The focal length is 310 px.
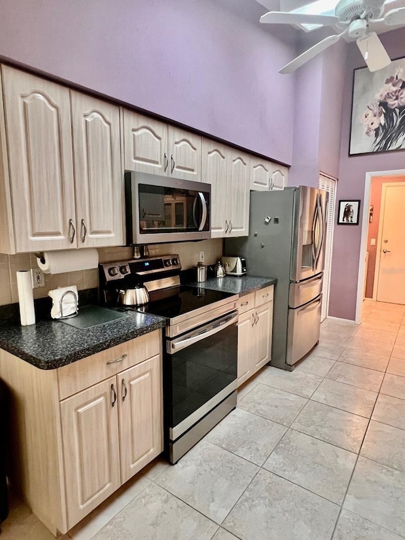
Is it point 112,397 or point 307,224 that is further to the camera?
point 307,224

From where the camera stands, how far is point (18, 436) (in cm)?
157

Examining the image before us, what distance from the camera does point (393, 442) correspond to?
83.5 inches

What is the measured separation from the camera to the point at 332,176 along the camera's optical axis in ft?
13.7

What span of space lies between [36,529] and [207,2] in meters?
3.36

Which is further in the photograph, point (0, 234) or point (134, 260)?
point (134, 260)

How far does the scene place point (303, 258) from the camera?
10.3 feet

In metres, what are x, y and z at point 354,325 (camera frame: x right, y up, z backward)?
(2.18, -0.80, -4.47)

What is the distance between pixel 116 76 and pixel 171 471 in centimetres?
229

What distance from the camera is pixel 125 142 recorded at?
1.86m

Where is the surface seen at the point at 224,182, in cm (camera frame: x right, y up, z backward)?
(20, 76, -274)

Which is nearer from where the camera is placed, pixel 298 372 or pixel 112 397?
pixel 112 397

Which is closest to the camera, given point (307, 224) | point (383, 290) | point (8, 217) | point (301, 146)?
point (8, 217)

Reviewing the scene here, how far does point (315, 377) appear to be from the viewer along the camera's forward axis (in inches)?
119

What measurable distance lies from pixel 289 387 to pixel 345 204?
2847 millimetres

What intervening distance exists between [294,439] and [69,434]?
1508 millimetres

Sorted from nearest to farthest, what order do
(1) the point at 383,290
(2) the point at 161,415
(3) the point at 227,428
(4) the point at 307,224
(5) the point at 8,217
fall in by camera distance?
(5) the point at 8,217
(2) the point at 161,415
(3) the point at 227,428
(4) the point at 307,224
(1) the point at 383,290

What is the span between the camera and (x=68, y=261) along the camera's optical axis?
171 centimetres

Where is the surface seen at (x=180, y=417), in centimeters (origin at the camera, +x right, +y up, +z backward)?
(-13, -91, -193)

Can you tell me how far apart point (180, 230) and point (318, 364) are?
7.04 feet

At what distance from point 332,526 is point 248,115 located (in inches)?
117

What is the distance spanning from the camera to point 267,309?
9.73 ft

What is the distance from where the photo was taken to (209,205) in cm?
247
